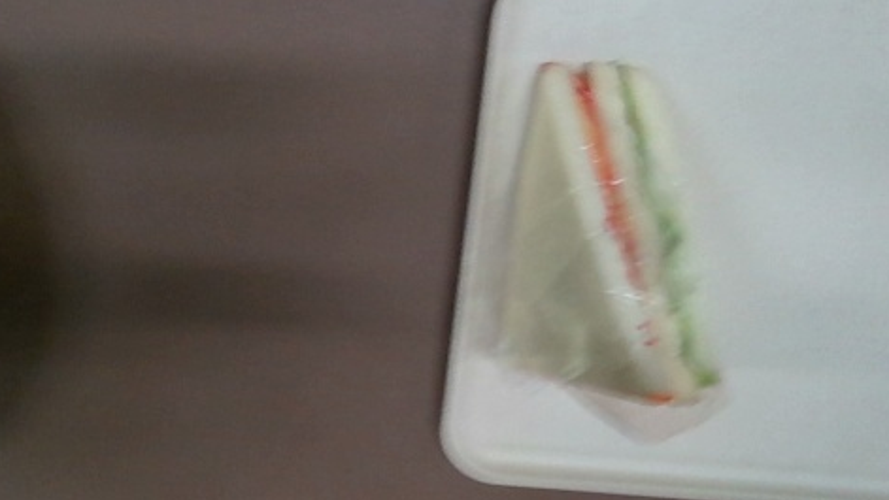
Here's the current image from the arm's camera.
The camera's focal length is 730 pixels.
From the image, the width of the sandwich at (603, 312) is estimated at 0.077 m.
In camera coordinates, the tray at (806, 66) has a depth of 0.319 m.
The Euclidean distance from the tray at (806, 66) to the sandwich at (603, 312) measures 0.141 m.
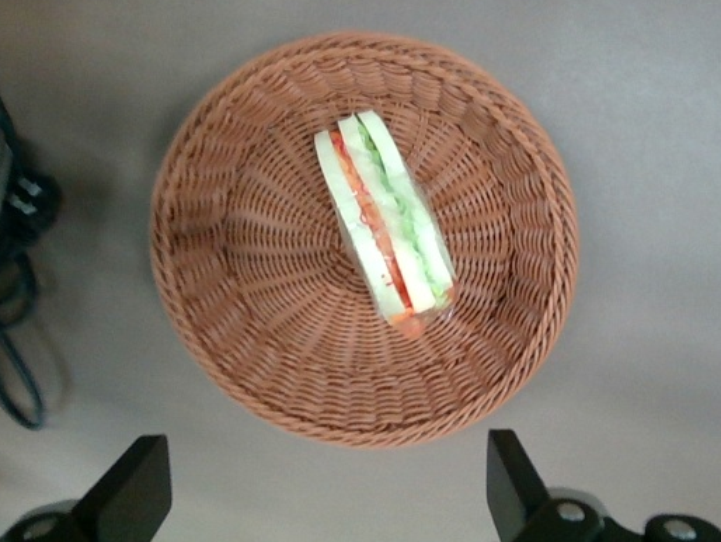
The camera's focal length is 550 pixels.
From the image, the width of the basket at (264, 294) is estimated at 0.285 m.
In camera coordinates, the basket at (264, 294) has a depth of 0.425 m.
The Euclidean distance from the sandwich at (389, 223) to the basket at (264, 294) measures 0.155 m.
